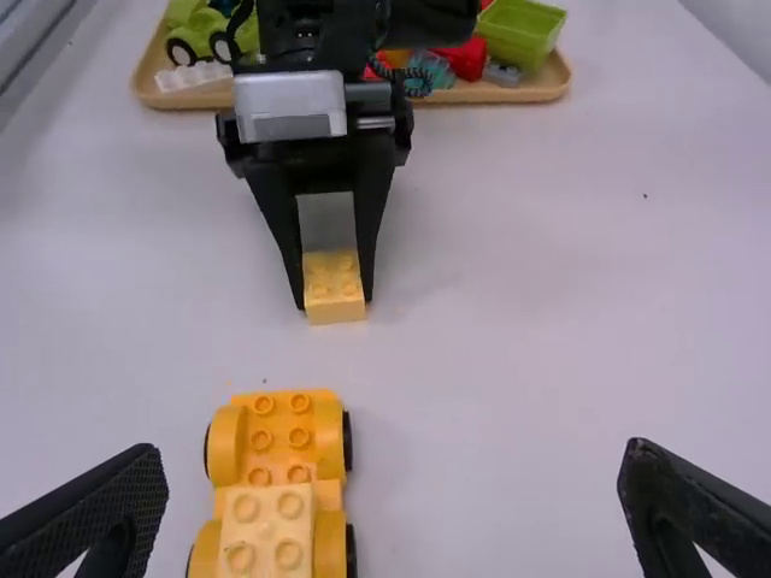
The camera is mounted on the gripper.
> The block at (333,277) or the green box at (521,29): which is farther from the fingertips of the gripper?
The green box
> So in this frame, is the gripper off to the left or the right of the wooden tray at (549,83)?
Left
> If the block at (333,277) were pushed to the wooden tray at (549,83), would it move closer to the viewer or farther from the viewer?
Farther
